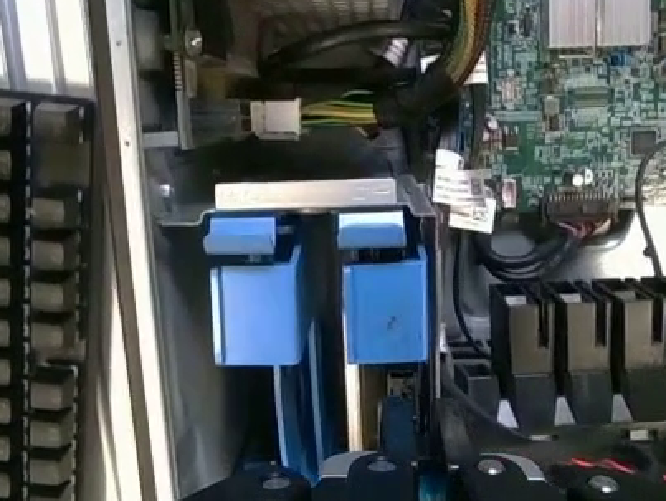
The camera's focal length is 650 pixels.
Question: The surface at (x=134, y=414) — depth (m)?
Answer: 0.161m

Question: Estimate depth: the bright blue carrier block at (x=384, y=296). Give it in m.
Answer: 0.166m

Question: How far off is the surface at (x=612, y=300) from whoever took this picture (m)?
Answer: 0.233m

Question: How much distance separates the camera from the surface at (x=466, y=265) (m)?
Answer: 0.308m

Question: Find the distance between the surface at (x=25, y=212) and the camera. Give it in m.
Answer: 0.299m

